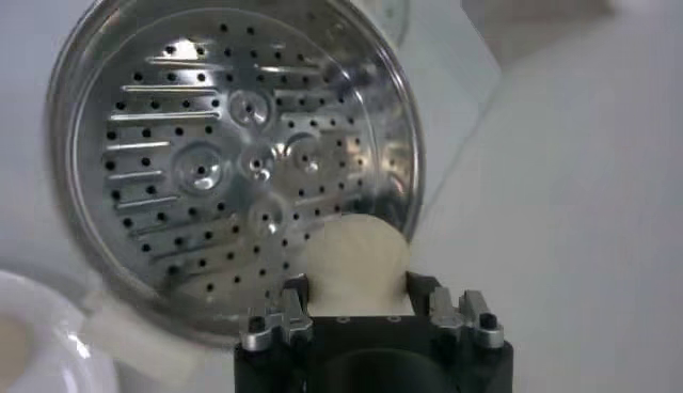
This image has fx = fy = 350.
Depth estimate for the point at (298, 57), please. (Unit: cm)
35.7
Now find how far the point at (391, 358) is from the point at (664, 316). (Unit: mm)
345
